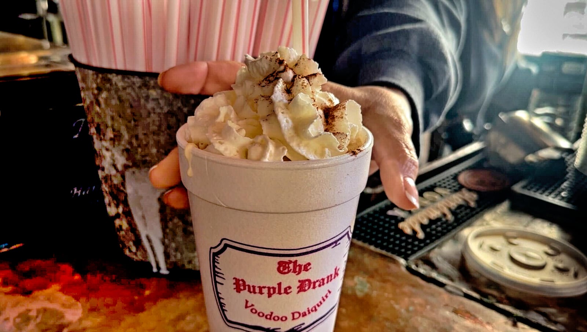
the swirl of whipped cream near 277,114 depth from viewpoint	8.9 inches
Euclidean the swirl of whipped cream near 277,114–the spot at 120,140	3.9 inches
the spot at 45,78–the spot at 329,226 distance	7.5 inches
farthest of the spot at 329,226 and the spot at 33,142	the spot at 33,142
